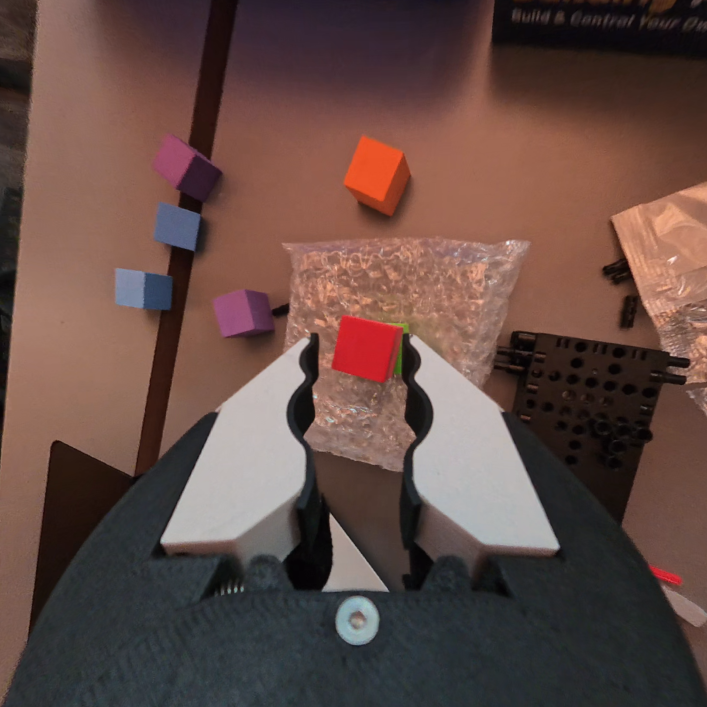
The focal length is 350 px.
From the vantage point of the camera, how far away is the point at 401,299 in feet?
0.628

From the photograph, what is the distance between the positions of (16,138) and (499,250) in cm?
185.4

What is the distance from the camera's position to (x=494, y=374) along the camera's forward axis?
0.202 meters

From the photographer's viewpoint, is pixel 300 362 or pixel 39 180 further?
pixel 39 180

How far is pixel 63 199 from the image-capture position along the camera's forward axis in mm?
296

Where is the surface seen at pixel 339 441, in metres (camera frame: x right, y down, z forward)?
(-0.008, 0.055, 0.212)

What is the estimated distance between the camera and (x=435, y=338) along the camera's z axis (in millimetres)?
181

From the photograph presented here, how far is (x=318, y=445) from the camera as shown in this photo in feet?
0.712

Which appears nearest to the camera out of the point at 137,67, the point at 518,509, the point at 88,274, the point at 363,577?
the point at 518,509

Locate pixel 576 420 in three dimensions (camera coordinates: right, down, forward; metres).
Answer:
(0.110, 0.034, 0.168)

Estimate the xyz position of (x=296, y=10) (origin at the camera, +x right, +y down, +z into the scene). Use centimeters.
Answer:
(-3.4, -20.6, 22.9)

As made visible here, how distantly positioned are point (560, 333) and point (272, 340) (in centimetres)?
17.8

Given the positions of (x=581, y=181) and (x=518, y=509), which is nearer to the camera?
(x=518, y=509)

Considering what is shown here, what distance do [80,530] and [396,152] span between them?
0.397m

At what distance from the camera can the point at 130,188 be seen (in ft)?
0.902

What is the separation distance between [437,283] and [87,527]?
0.364 meters

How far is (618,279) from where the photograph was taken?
17.9 cm

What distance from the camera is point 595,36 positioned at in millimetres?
172

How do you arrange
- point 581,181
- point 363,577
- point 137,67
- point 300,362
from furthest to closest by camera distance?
1. point 137,67
2. point 363,577
3. point 581,181
4. point 300,362

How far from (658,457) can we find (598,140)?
0.166 m

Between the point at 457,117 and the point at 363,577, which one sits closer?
the point at 457,117

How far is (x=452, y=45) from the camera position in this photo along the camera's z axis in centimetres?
20.2
